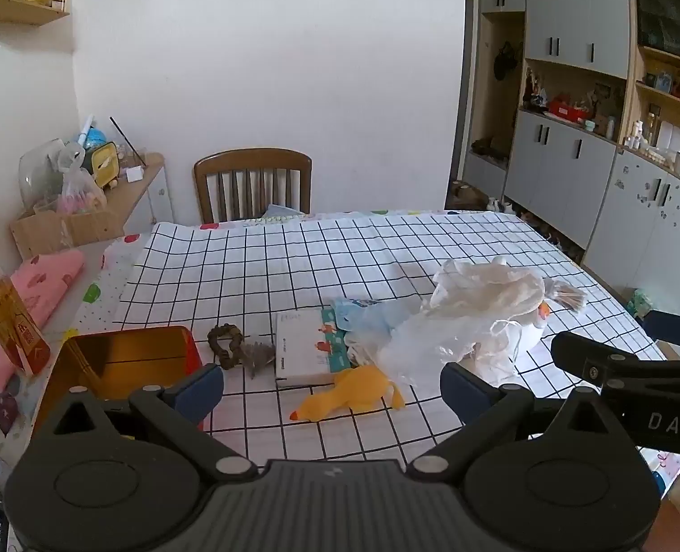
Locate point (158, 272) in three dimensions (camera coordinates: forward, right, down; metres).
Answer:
(0.543, -0.326, -0.009)

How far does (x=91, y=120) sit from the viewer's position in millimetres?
863

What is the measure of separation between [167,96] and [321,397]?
1224mm

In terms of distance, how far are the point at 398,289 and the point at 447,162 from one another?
1.21 meters

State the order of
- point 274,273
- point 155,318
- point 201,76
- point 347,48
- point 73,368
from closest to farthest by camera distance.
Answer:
point 73,368, point 155,318, point 274,273, point 201,76, point 347,48

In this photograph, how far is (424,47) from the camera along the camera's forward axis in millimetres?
1162

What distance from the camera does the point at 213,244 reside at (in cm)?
62.9

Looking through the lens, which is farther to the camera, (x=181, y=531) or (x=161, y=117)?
(x=161, y=117)

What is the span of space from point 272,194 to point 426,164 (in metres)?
0.73

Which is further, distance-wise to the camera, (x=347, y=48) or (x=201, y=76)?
(x=347, y=48)

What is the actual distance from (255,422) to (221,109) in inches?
46.13

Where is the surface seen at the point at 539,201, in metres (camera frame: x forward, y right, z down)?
(2.291, 1.584, -0.600)

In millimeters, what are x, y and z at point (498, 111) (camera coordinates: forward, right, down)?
(2728, 1537, -1600)

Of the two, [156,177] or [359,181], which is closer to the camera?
[156,177]

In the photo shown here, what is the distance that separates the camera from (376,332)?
42.0 centimetres

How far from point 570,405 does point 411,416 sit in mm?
297

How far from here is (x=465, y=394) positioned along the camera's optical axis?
11.2 centimetres

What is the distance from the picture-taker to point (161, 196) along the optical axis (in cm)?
107.8

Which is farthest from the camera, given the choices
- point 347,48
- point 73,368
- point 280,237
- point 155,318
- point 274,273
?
point 347,48

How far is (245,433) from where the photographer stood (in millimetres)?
315

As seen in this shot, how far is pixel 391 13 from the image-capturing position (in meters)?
1.05

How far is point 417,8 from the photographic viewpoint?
104.9 cm

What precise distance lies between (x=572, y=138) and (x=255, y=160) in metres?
2.13
